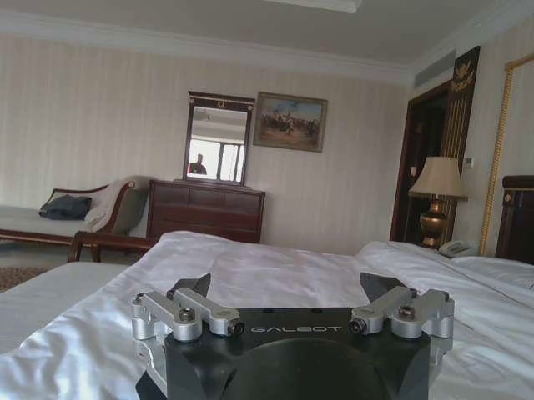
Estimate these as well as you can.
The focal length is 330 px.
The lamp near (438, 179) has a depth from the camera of 8.2 ft.
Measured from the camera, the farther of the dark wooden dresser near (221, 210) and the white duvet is the dark wooden dresser.
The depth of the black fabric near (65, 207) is 10.3 ft.
